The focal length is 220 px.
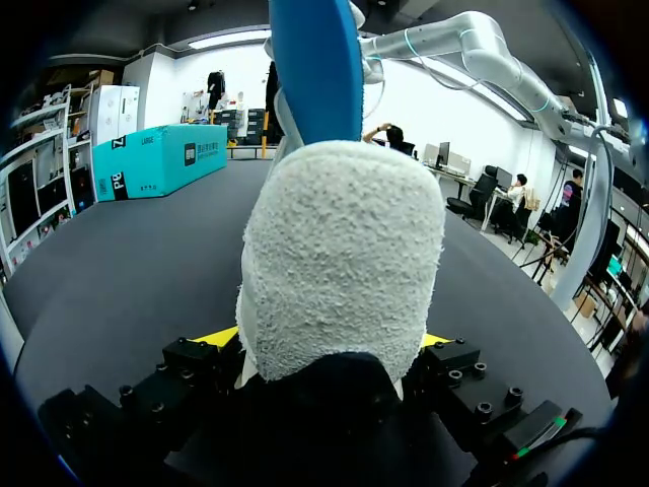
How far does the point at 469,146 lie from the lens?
2.892m

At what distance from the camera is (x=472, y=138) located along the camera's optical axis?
280.5 cm

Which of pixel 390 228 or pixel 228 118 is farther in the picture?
pixel 228 118

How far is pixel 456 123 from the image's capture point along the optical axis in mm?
2692

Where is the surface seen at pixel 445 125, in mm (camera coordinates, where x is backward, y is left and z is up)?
(-2724, -2070, 2079)

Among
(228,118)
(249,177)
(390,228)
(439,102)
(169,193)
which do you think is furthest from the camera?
(439,102)

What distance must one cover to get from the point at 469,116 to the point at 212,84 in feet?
13.269

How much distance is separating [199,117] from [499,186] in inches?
219.65

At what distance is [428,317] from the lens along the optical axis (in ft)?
0.531

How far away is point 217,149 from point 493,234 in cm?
417.1

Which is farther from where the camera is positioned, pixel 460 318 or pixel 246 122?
pixel 246 122

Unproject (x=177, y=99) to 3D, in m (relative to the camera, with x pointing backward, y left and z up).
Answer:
(-2.244, 2.359, 2.431)

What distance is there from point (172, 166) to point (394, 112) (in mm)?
3286

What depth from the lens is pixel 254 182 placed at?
0.496m

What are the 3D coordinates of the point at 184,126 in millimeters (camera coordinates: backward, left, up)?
(-363, 324, 287)

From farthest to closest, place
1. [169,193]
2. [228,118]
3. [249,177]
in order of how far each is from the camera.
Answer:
[228,118] > [249,177] > [169,193]

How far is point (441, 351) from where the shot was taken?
0.216 feet

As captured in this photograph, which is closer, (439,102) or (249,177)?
(249,177)

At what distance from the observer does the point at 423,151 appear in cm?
296.4

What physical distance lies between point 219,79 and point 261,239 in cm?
290.0

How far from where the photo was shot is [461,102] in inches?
98.10

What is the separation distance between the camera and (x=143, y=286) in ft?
0.472

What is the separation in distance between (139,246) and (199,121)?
3462mm
